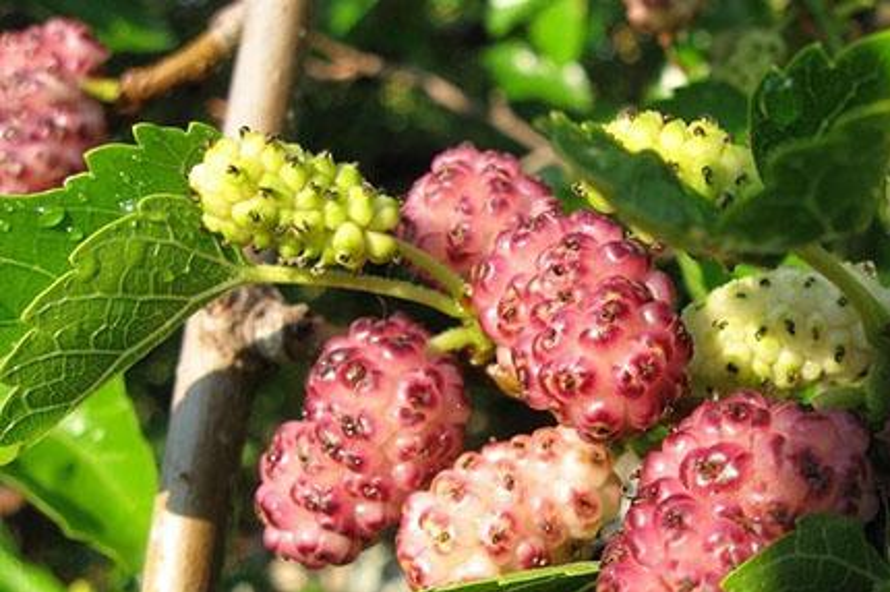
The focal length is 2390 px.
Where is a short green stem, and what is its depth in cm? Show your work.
Position in the image: (361, 284)
Endpoints: (251, 268), (468, 311)
Apparent span = sqrt((468 - 251)^2 + (311 - 268)^2) = 221 px
Real span: about 1.8 cm
Depth = focal length * real span / apparent span = 2390 * 1.8 / 221 = 19.5 cm
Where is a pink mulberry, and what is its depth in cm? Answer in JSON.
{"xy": [721, 516], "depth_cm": 17.1}
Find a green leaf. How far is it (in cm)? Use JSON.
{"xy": [789, 143], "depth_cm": 15.9}
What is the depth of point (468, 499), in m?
0.187
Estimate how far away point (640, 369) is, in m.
0.178
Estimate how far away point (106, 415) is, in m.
0.254
